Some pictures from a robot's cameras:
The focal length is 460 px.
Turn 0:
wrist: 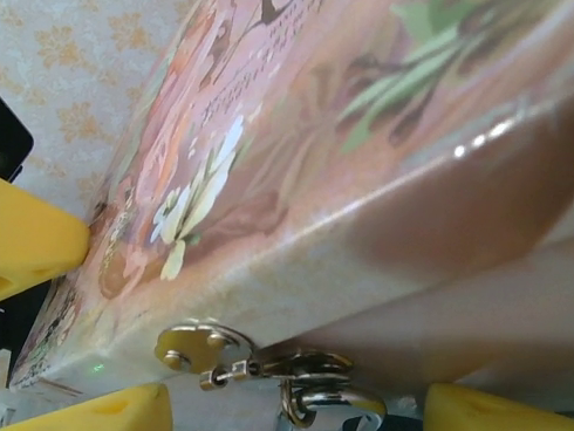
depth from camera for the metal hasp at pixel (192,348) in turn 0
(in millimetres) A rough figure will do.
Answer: Approx. 73mm.
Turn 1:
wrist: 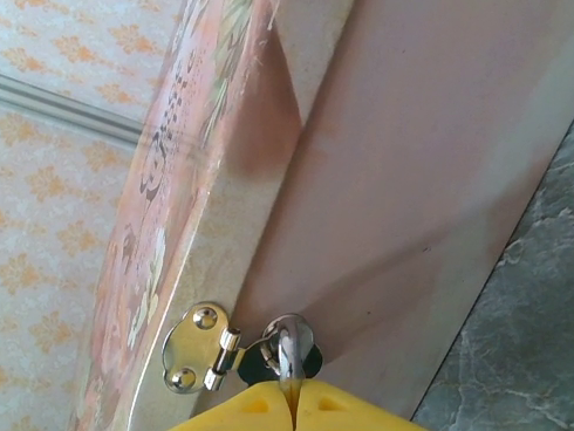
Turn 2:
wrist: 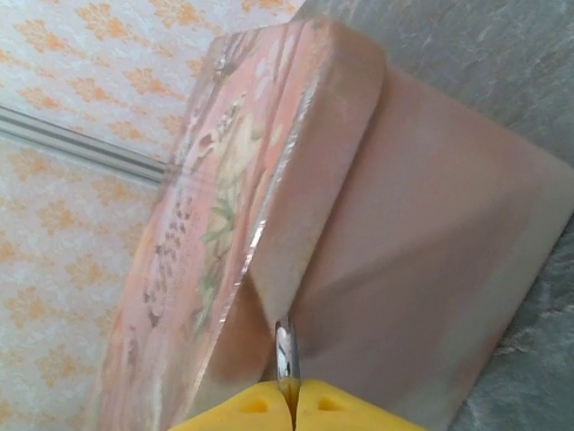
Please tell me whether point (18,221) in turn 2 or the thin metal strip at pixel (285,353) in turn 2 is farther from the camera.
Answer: Point (18,221) in turn 2.
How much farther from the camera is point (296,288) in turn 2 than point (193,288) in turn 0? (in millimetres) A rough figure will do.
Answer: 38mm.
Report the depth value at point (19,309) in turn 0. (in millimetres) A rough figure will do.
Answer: Approx. 225mm.
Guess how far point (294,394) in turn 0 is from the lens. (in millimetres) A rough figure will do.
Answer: Approx. 81mm.
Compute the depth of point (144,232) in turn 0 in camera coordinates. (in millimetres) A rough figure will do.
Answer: Approx. 103mm.
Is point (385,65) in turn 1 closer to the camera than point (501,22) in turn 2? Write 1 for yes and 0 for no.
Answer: 1
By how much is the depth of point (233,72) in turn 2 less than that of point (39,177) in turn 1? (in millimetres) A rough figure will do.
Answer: 532mm.
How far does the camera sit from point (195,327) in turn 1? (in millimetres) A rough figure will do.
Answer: Approx. 98mm.
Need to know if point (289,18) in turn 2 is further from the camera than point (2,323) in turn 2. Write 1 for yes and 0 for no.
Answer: 0
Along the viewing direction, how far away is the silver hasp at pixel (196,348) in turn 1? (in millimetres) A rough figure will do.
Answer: Approx. 100mm.
